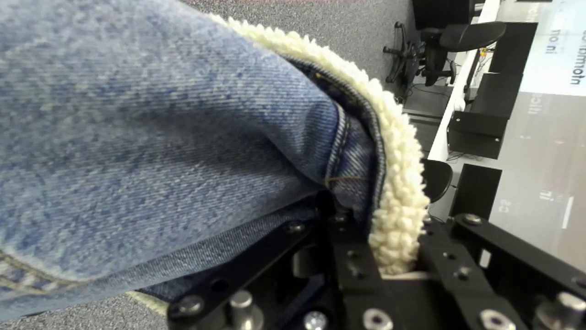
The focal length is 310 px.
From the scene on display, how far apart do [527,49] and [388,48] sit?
143.9cm

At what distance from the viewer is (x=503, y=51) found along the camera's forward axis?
3.36m

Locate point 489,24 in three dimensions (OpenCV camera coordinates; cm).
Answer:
(178.9, -124.8, 278.6)

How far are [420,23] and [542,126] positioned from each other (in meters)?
1.69

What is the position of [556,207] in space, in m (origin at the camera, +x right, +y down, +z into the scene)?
(2.546, 0.407, 2.978)

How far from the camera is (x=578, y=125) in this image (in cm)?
311.6

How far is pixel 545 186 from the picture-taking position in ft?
10.02

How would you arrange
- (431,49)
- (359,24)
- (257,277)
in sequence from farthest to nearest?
1. (431,49)
2. (359,24)
3. (257,277)

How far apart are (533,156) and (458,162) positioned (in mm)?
730

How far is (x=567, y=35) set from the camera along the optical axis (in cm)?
338.3

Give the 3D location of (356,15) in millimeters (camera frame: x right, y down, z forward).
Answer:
(579, -1257, 2649)

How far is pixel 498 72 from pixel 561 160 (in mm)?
1070

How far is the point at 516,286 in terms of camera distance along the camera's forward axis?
0.10 metres

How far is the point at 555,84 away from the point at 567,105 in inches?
11.38

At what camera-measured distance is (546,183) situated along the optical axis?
3.06m

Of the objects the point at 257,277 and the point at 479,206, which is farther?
the point at 479,206

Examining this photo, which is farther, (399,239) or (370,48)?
(370,48)

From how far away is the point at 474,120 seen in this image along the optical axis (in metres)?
2.94

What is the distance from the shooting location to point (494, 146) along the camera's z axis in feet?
9.51

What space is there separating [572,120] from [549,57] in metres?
0.78

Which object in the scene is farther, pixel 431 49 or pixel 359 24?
pixel 431 49

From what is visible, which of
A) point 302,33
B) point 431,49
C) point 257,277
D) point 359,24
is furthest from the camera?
point 431,49

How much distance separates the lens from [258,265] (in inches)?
3.98
